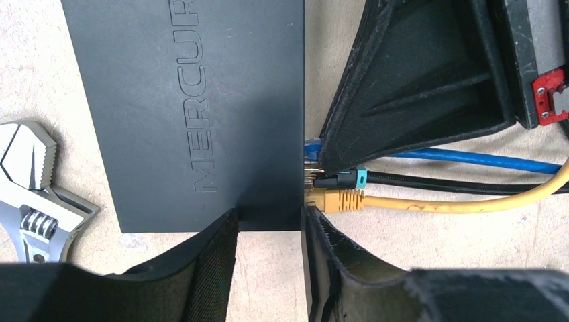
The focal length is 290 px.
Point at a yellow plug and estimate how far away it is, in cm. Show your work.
Location: (333, 201)
Edges: (334, 190), (334, 212)
Apparent size = 212 - 190 = 22 px
Actual size ≈ 1.3 cm
Distance = focal length * actual size / apparent size = 290 * 1.3 / 22 = 17.1 cm
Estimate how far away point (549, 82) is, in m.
0.088
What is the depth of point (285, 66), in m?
0.127
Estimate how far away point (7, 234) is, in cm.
18.1
